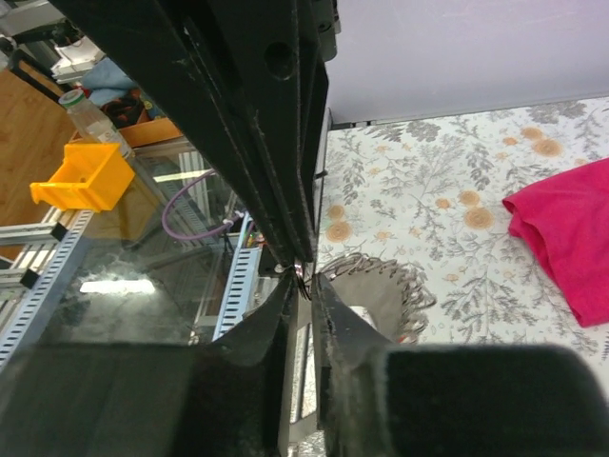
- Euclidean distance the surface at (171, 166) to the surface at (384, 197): 45.8 centimeters
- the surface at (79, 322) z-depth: 57.9 centimeters
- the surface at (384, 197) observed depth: 59.4 centimeters
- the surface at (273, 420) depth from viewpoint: 7.3 centimeters
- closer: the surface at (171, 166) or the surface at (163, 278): The surface at (163, 278)
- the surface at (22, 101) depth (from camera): 187.0 centimeters
